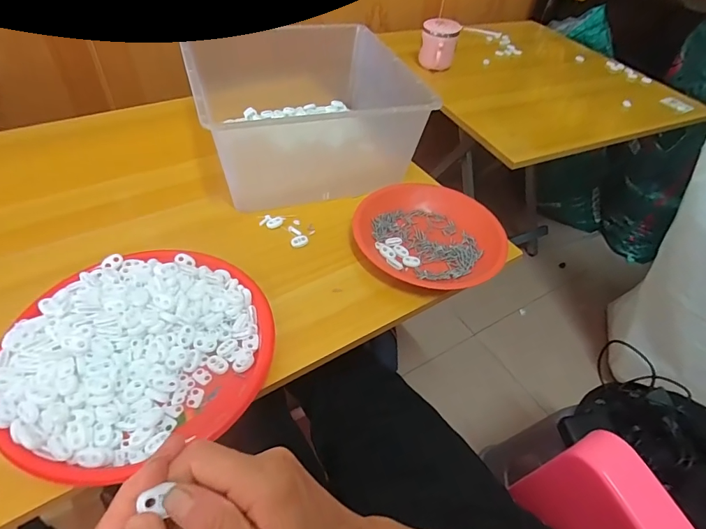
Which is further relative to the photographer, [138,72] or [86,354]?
[138,72]

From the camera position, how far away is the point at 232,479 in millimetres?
228

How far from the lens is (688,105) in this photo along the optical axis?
0.866 meters

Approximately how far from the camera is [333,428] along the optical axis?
0.509 m

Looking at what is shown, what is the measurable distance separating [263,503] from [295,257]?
0.336 meters

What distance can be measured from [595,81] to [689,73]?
0.615 ft

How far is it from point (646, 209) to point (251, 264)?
109.9 centimetres

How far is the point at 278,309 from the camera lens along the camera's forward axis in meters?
0.477

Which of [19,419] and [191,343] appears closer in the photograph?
[19,419]

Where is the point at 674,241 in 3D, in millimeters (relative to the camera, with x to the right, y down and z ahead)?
(569, -41, 748)

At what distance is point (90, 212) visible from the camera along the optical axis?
1.857 ft

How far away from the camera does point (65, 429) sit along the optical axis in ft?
1.119

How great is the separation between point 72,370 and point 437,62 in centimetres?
81.9

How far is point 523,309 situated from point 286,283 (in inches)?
30.41

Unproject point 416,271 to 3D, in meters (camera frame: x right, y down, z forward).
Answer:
(0.079, 0.009, 0.526)

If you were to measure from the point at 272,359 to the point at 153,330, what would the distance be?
11.7 centimetres

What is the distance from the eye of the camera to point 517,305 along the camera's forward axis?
3.541 feet

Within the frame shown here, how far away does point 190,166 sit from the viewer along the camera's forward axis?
64.3 cm

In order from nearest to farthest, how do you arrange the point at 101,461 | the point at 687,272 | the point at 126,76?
the point at 101,461, the point at 687,272, the point at 126,76

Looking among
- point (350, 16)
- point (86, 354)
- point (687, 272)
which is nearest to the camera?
point (86, 354)

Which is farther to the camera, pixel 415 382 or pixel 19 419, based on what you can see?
pixel 415 382

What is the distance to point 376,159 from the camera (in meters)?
0.621

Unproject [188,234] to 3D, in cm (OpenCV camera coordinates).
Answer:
(-20.9, -3.8, 54.2)
